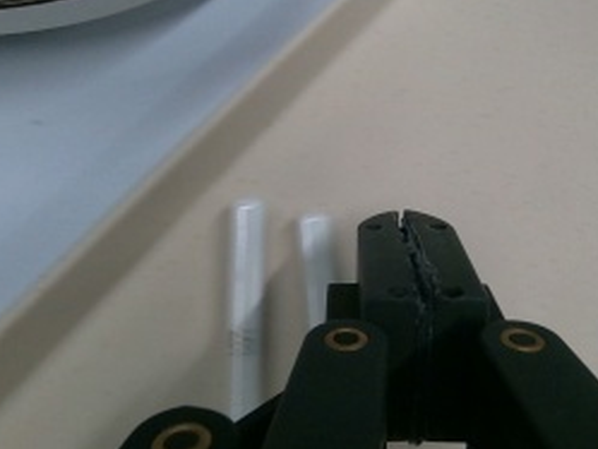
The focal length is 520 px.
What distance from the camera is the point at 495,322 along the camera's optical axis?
7.2cm

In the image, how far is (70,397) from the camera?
112 millimetres

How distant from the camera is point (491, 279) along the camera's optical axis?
0.12m

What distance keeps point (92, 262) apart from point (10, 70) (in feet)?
0.21

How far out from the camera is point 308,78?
138 millimetres

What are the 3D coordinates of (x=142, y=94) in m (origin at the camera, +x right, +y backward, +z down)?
(-0.041, -0.143, -0.034)

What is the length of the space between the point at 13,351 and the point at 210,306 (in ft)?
0.12

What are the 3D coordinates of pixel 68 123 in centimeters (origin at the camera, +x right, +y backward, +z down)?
(-5.8, -13.9, -2.6)

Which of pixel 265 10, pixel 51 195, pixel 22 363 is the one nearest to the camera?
pixel 22 363

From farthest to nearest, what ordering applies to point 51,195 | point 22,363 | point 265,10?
point 265,10 → point 51,195 → point 22,363

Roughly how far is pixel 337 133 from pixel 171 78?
0.156 feet

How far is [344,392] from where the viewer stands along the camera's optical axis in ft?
0.20

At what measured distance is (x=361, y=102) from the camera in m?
0.14

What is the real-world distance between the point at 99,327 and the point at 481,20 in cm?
13.5

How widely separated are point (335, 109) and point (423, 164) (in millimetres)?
28

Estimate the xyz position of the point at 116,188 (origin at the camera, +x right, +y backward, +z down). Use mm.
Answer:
(-44, -133, -9)

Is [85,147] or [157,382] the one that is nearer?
[157,382]

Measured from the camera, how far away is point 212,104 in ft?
0.47

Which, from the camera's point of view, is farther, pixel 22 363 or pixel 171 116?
pixel 171 116

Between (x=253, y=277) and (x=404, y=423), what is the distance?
5.5 cm

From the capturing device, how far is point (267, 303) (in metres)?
0.12

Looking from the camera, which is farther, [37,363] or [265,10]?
[265,10]

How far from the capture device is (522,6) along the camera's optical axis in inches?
6.18
